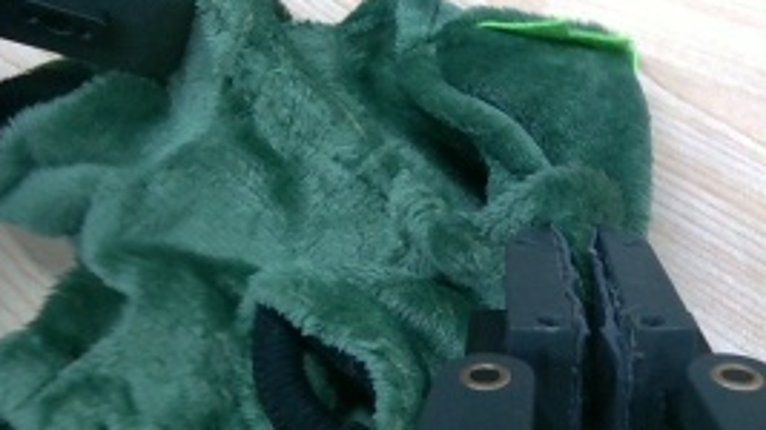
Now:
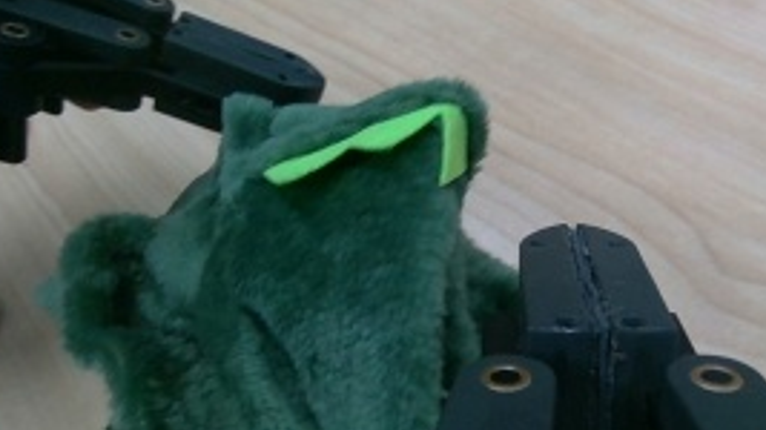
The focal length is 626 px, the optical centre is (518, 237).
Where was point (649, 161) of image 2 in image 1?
hidden
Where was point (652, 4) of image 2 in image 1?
hidden
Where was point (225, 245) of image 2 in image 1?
moved
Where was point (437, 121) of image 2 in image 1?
moved
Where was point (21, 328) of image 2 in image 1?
out of view
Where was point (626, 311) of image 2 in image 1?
on the gripper
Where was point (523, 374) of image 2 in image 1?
on the gripper
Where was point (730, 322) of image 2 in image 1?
out of view
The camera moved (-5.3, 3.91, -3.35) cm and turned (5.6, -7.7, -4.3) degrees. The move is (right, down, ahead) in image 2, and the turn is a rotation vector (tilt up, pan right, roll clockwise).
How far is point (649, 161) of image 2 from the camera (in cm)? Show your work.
In image 1: hidden, so can't triangulate
Estimated depth ≈ 21.4 cm
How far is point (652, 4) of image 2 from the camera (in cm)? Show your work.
In image 1: hidden, so can't triangulate
Estimated depth ≈ 26.6 cm
